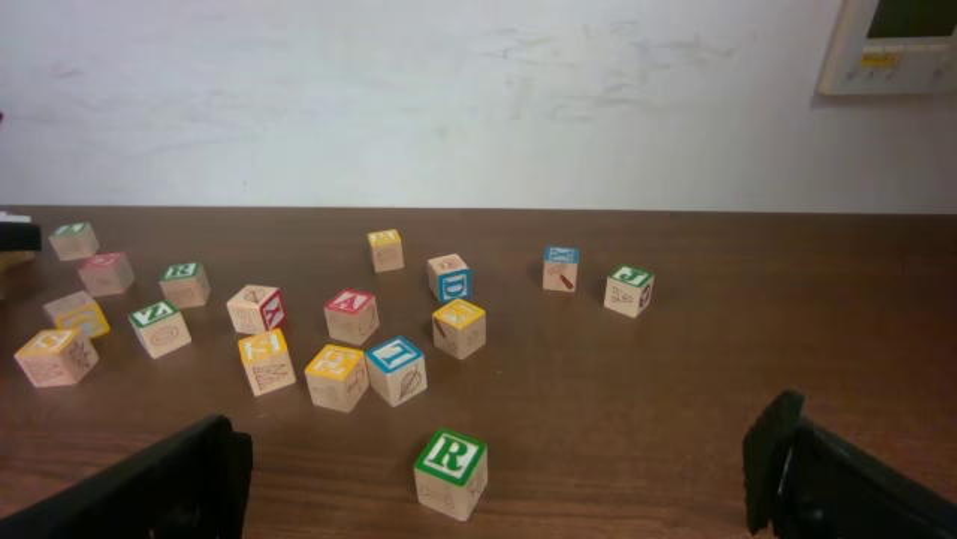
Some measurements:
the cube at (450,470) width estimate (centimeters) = 4.0
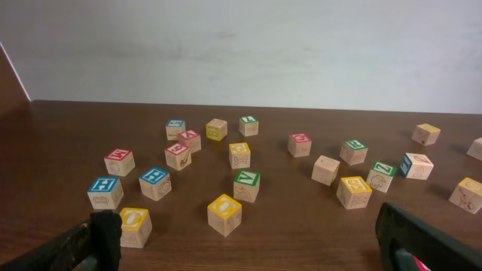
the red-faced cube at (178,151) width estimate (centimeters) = 4.0
